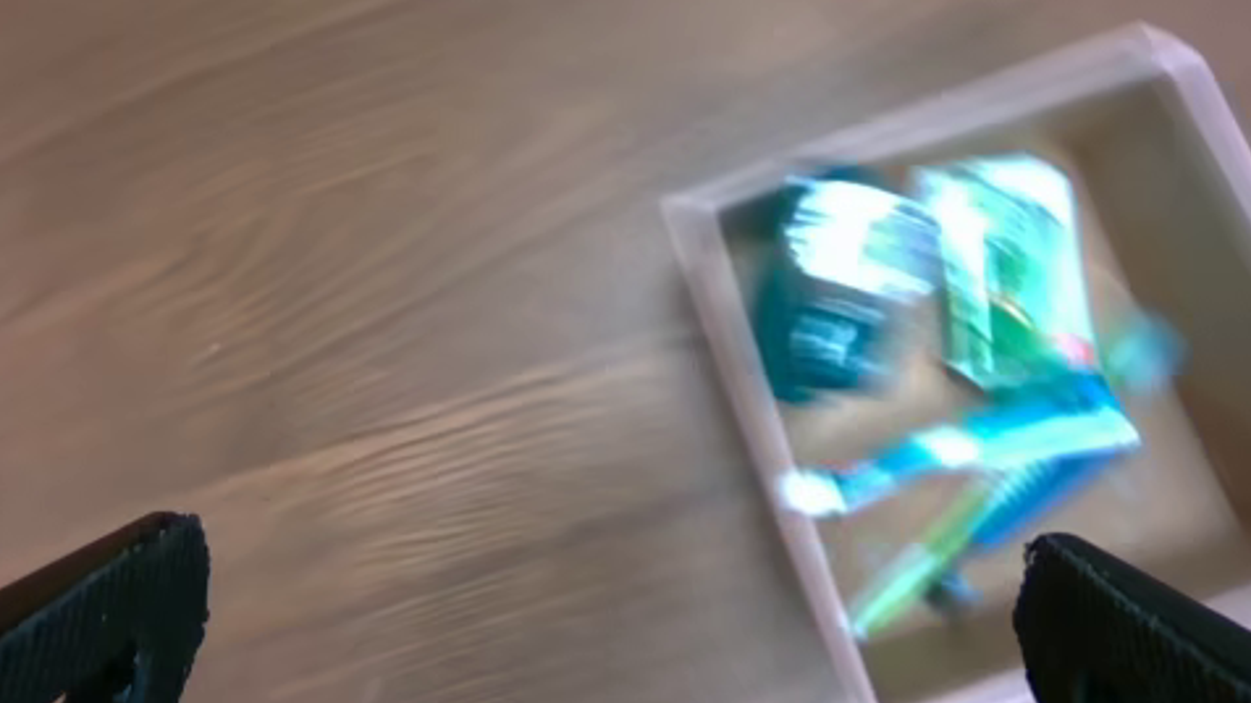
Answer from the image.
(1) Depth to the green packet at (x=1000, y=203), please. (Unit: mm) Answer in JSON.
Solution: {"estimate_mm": 364}
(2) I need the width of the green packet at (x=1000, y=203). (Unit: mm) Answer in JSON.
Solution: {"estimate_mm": 57}
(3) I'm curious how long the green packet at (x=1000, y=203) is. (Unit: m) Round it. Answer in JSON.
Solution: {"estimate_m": 0.09}
